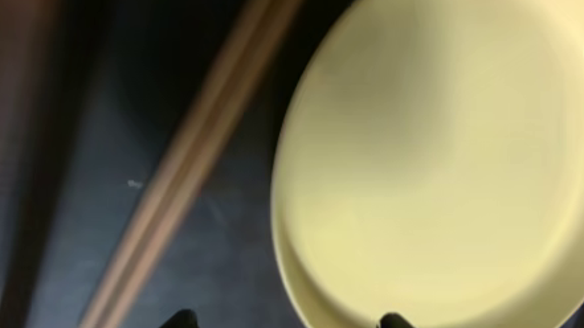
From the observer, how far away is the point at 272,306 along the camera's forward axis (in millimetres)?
180

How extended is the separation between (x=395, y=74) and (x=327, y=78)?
2.9 cm

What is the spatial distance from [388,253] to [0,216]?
150mm

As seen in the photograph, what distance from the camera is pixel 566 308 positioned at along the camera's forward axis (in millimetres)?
212

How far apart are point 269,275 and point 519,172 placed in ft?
0.420

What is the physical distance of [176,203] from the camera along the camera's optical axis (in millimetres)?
157

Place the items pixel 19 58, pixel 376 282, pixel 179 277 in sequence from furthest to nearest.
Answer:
1. pixel 376 282
2. pixel 179 277
3. pixel 19 58

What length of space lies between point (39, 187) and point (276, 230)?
3.29 inches

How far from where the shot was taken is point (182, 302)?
0.546ft

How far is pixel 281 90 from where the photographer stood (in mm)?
160

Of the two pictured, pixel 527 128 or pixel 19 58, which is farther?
pixel 527 128

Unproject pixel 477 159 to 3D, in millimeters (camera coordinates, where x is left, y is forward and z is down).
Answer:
(-84, 195, -2)

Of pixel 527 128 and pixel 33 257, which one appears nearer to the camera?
pixel 33 257

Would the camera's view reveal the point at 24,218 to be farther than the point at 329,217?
No

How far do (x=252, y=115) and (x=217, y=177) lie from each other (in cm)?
2.6

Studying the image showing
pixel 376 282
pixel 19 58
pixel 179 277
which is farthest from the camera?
pixel 376 282

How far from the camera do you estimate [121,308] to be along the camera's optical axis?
15.9cm

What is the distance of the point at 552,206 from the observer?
21.5cm

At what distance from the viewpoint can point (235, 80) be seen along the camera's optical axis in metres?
0.154

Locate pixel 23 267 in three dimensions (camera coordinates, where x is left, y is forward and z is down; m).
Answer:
(0.092, 0.143, 0.035)

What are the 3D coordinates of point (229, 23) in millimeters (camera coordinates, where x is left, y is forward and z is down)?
(21, 149, -48)

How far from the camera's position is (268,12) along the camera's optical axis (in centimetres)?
15.3

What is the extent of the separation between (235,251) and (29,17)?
10.4 cm
